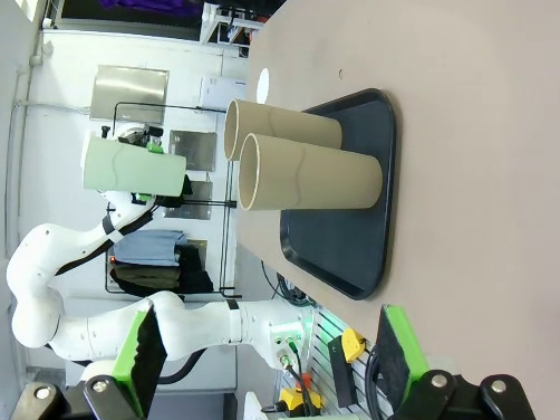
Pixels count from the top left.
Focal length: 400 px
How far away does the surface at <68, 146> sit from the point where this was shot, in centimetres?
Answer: Maybe 377.1 cm.
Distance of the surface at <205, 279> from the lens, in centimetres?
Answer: Depth: 410.8 cm.
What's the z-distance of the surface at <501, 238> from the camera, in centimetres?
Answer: Estimated at 30.1 cm.
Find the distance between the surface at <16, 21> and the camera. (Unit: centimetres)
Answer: I'd say 294.1 cm.
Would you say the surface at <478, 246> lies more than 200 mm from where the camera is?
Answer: yes
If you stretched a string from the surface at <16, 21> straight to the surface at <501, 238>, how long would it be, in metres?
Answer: Best guess: 4.148 m.
